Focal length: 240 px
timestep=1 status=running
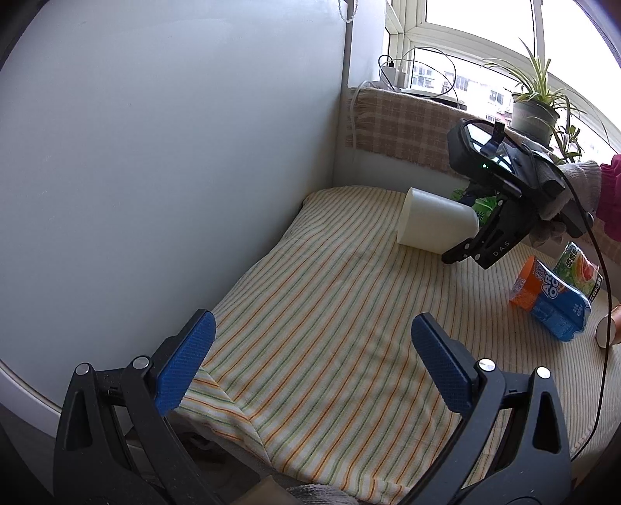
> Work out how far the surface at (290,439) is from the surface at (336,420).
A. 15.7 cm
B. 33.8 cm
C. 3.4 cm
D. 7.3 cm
C
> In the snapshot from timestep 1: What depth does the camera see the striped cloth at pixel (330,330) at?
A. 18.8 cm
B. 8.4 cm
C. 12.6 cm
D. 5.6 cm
A
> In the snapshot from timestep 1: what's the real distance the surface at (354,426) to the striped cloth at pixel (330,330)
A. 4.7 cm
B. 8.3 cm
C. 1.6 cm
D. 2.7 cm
B
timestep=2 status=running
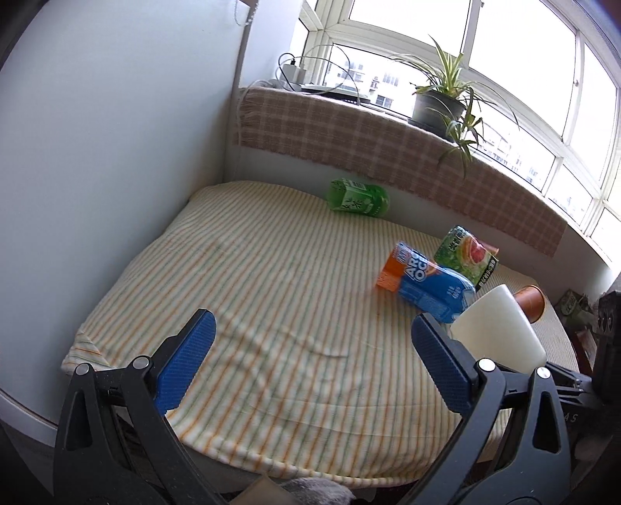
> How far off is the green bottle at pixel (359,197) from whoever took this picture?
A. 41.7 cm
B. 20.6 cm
A
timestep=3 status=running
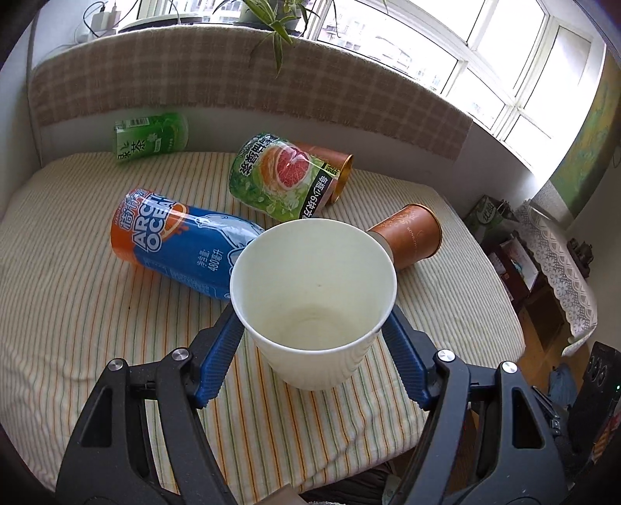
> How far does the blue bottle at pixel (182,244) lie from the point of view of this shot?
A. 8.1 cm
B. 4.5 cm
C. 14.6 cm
C
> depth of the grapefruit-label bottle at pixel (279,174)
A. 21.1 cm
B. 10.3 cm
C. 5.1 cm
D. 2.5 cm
A
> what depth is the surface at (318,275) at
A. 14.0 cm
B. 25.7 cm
A
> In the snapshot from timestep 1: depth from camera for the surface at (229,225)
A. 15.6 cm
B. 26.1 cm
B
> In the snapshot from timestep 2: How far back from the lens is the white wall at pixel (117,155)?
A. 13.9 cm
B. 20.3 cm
B
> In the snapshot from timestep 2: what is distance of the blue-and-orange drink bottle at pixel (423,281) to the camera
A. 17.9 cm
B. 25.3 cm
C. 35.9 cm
B
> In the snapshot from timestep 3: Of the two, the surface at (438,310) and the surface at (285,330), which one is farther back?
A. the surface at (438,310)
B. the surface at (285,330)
A
